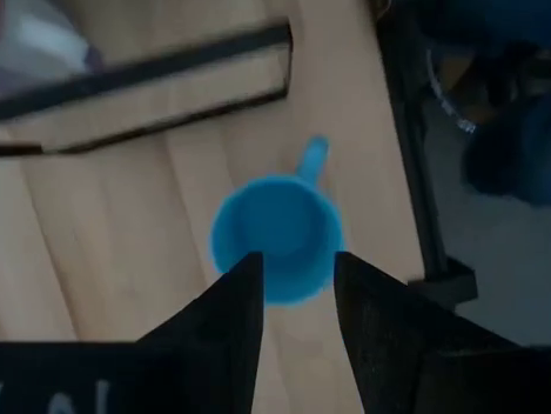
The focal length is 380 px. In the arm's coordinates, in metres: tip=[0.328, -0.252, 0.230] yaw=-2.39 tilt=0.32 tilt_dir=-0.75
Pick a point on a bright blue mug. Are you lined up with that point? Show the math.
Bright blue mug: pixel (276, 236)
Spot straight below the gripper: (289, 224)
Gap right in the picture ≈ -0.009 m
Gap up in the picture ≈ -0.009 m
Picture right, in the arm's axes = (cos(yaw), sin(yaw)) = (cos(-2.39), sin(-2.39)) = (-0.731, -0.683)
Picture up, in the arm's axes = (-sin(yaw), cos(yaw)) = (0.683, -0.731)
Move = gap right × picture right + gap up × picture up = -0.009 × (-0.731, -0.683) + (-0.009) × (0.683, -0.731) = (0.000, 0.013) m
Goal = tip + move = (0.328, -0.252) + (0.000, 0.013) = (0.328, -0.239) m
Distance to move = √(0.000² + 0.013²) = 0.013 m
Lined up (within 0.02 m)? 0.013 < 0.02, so yes
